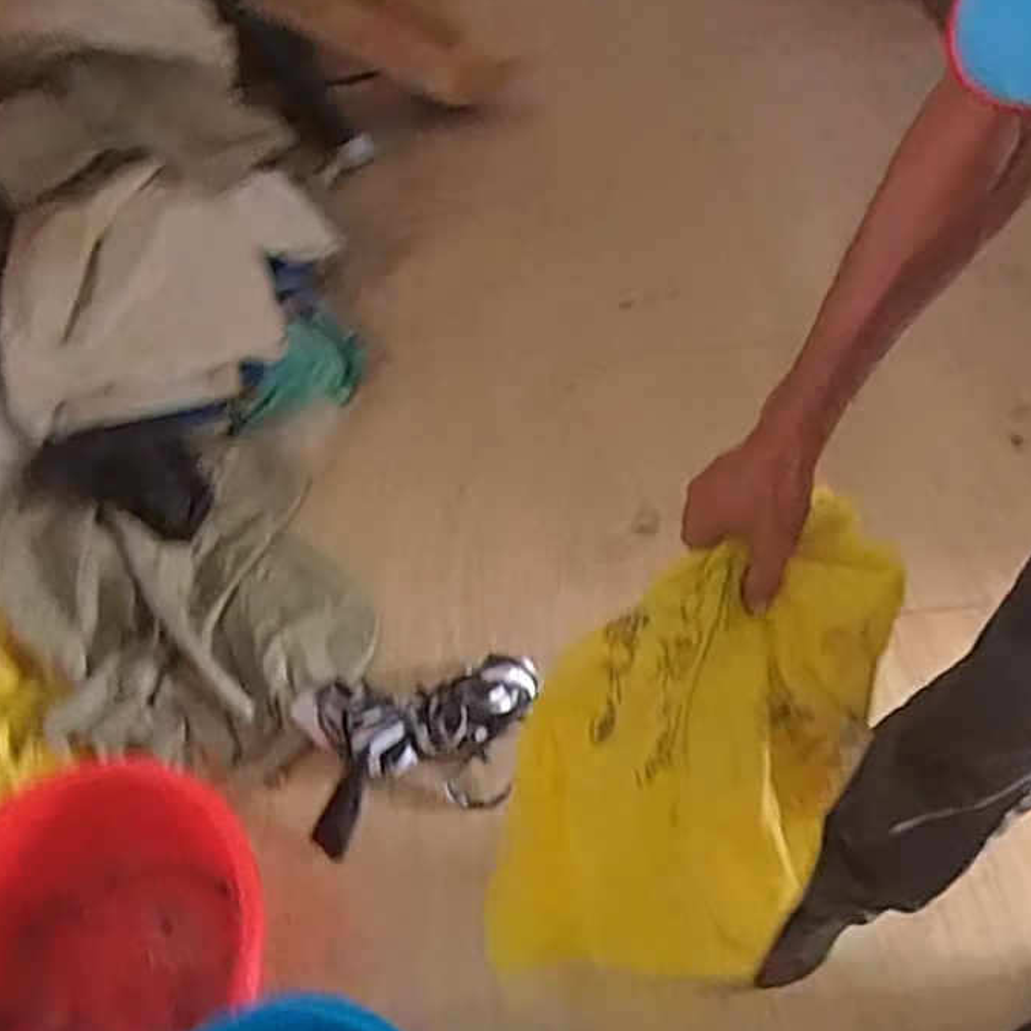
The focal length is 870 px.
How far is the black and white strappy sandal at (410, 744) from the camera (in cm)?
118.8
